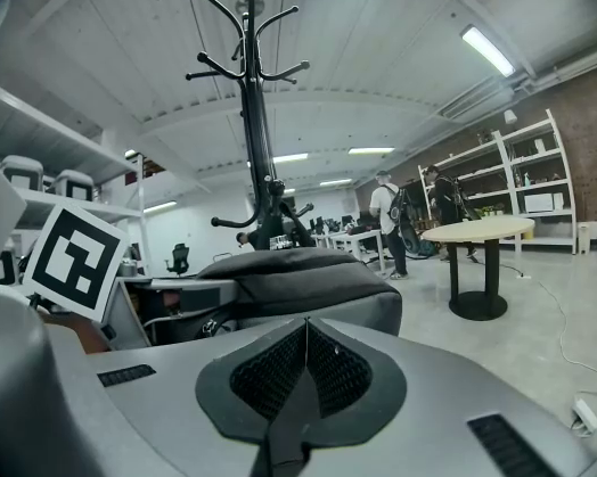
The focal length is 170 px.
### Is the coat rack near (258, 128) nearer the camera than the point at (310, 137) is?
yep

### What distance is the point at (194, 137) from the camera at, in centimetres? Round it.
234 centimetres

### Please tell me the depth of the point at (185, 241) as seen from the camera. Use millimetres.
4281 millimetres

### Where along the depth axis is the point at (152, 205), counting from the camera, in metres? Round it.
3.91 metres

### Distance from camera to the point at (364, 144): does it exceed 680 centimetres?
nope

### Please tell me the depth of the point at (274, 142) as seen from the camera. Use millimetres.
3143 millimetres

